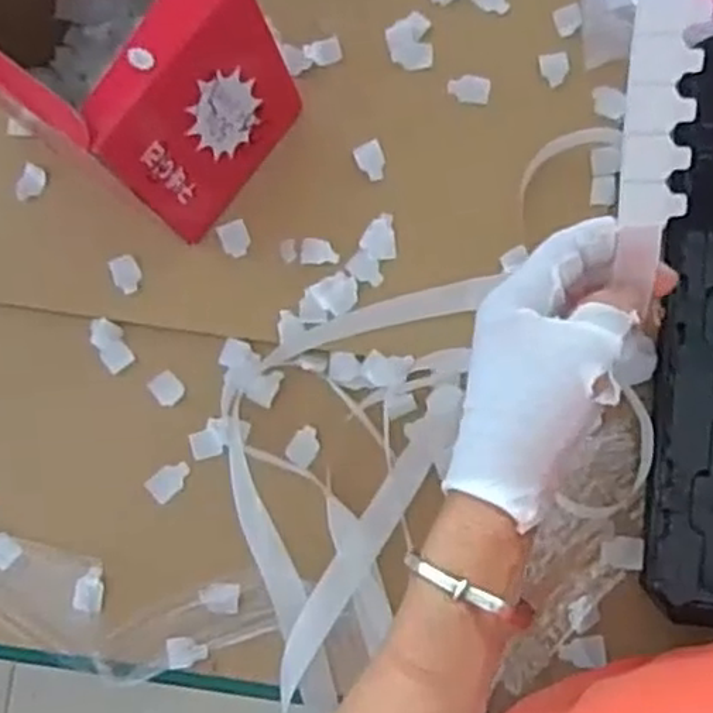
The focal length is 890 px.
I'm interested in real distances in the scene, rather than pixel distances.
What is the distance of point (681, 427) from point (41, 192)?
443 millimetres

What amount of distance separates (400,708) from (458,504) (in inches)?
3.25

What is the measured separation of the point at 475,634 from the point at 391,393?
0.218 metres

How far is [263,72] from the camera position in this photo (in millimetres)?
540

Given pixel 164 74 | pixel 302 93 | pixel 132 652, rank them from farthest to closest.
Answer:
pixel 302 93, pixel 132 652, pixel 164 74

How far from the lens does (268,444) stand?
1.877 feet

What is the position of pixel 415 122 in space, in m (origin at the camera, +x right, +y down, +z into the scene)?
(0.041, -0.157, 0.601)

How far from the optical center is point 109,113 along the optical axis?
0.466 m

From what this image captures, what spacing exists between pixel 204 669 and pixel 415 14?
44.6cm

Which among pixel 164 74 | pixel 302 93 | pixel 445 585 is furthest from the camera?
pixel 302 93

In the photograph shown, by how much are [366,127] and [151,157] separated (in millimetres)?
159

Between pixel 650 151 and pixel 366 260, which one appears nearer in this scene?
pixel 650 151

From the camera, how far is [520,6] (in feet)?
1.940

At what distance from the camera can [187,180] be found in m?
0.547

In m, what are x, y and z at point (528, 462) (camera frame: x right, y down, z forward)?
(0.071, 0.043, 0.358)

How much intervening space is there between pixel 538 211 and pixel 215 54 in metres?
0.210

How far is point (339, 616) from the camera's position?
0.520 metres

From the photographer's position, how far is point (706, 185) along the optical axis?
0.499 meters

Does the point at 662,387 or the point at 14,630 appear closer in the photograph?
the point at 662,387

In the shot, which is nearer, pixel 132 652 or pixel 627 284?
pixel 627 284

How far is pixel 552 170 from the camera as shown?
54.3cm

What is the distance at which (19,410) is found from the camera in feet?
2.095

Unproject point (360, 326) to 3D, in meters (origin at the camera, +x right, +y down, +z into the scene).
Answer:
(0.004, -0.019, 0.573)
